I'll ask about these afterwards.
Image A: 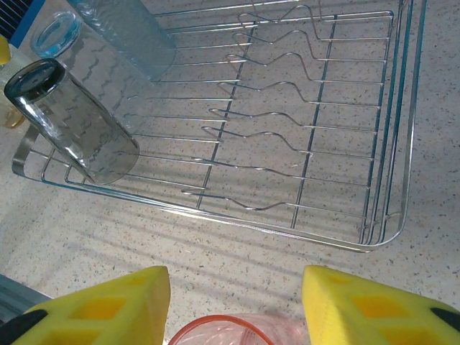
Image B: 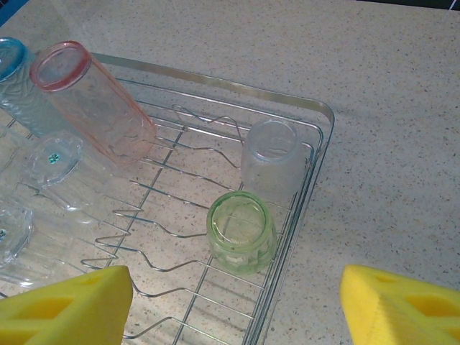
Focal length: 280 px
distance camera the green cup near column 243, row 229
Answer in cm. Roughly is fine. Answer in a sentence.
I'd estimate 24 centimetres.
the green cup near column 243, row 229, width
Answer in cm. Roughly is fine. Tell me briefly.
roughly 6 centimetres
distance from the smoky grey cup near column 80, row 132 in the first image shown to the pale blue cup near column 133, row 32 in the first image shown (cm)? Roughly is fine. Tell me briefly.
Approximately 16 centimetres.
